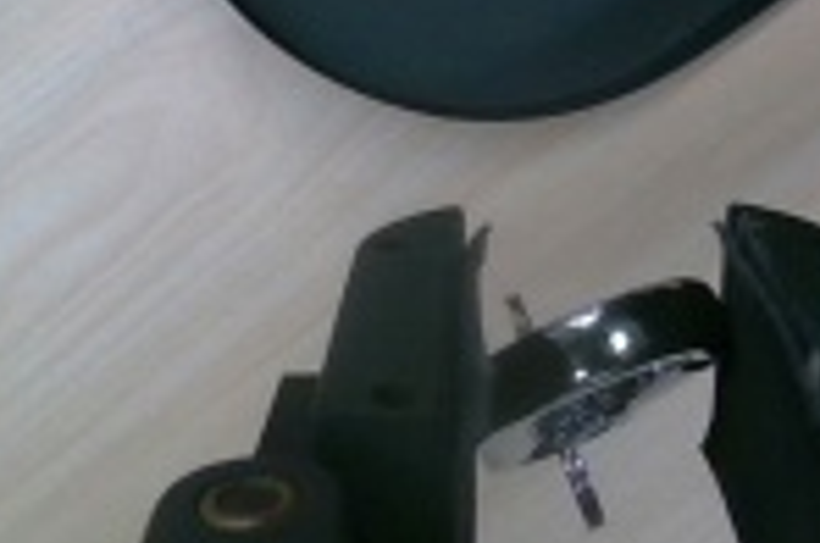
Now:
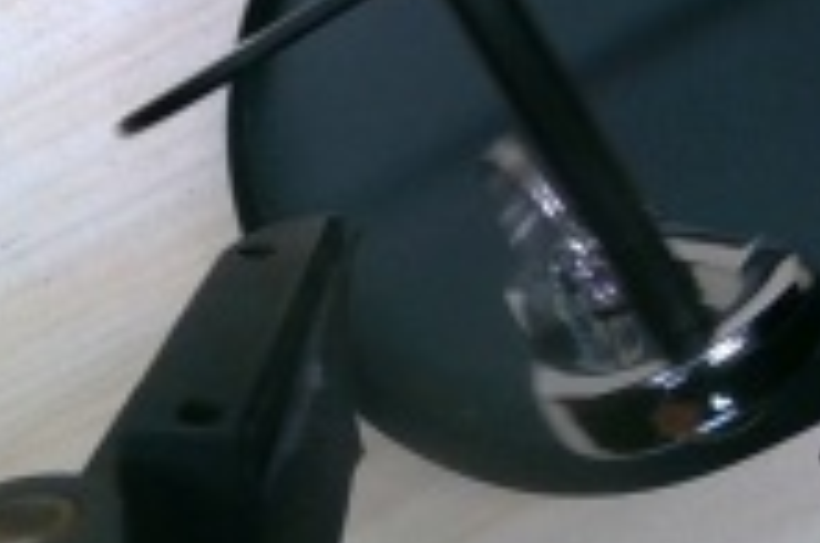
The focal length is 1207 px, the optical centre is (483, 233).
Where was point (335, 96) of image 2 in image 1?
out of view
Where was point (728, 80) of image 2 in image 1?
out of view
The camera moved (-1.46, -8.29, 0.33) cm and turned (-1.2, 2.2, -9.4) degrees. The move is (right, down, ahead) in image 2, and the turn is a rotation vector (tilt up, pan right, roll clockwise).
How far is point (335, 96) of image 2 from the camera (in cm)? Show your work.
Same point in image 1: out of view, so can't triangulate
Depth ≈ 26.0 cm
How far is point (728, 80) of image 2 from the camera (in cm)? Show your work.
Same point in image 1: out of view, so can't triangulate
Depth ≈ 26.9 cm
